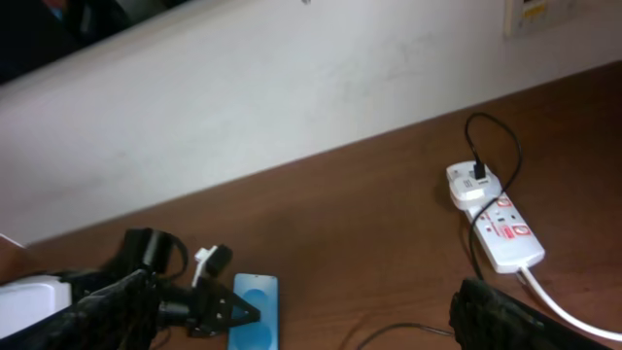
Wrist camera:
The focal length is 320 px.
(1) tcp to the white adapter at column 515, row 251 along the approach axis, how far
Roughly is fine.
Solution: About 0.28m along the axis.
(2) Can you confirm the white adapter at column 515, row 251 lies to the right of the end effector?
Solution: yes
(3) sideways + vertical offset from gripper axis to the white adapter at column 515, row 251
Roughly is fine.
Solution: It's 0.28m right and 0.20m down.
